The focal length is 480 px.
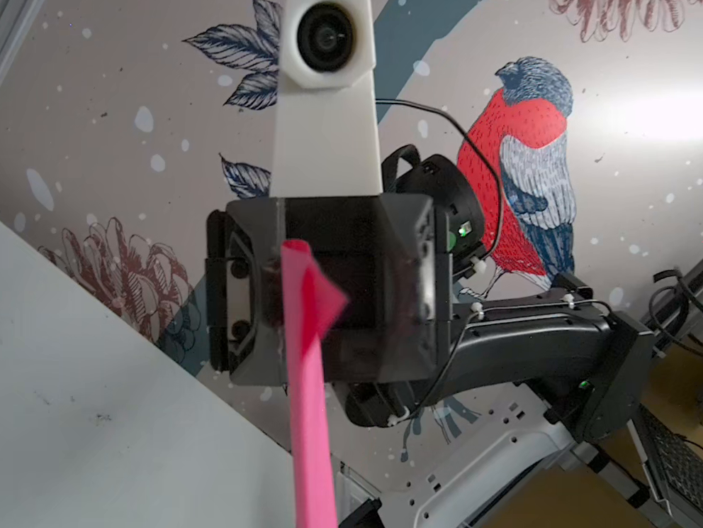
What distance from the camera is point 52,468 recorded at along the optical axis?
0.432 metres

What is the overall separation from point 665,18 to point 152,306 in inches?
33.39

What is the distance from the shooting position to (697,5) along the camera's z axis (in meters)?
0.690

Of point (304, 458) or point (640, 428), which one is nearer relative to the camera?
point (304, 458)

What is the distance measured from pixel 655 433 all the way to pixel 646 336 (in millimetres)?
396

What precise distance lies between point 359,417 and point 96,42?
2.216 feet

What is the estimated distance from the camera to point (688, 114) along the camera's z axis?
28.27 inches

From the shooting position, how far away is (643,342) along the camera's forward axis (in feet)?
1.327

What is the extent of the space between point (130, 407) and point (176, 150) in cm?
36.6

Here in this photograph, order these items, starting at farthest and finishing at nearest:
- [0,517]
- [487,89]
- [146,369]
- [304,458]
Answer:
[487,89]
[146,369]
[0,517]
[304,458]

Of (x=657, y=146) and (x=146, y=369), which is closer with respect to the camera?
(x=146, y=369)

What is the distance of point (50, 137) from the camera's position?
0.730 meters

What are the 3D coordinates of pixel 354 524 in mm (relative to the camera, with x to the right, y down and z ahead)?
(2, 258, 488)

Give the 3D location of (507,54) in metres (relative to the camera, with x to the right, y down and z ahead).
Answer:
(0.215, -0.272, 0.706)

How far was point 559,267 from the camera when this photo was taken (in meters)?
0.762

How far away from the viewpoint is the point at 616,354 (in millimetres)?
411

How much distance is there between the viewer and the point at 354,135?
190mm

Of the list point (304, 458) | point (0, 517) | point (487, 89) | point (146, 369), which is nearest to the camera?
point (304, 458)

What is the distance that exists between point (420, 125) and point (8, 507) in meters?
0.648

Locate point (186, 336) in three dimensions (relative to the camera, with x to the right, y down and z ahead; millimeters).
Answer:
(-283, 116, 788)

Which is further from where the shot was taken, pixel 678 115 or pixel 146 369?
pixel 678 115

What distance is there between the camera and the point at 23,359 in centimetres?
50.9

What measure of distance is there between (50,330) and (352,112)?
0.560m
